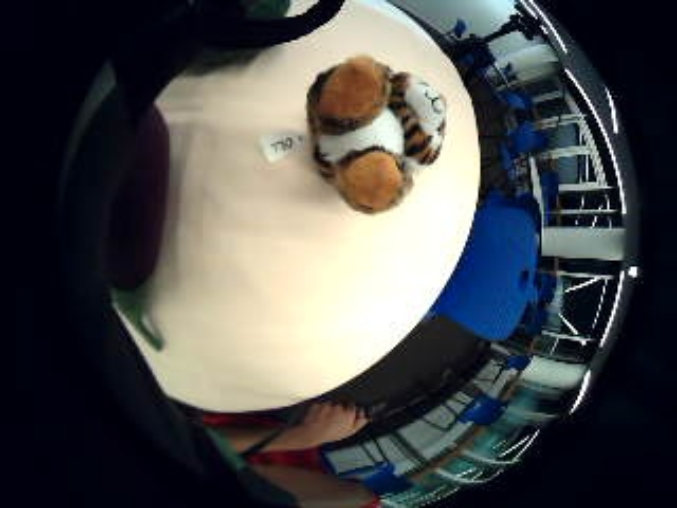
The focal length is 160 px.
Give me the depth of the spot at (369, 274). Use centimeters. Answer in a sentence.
Relative to the camera, the spot at (369, 274) sits at a depth of 16.0 cm.
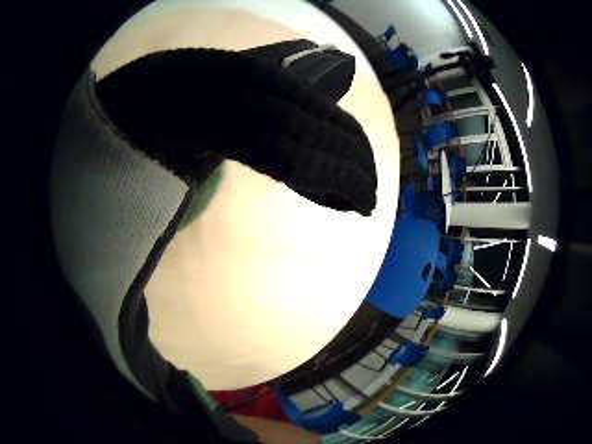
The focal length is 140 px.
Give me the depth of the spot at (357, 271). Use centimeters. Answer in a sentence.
Relative to the camera, the spot at (357, 271) sits at a depth of 26.0 cm.
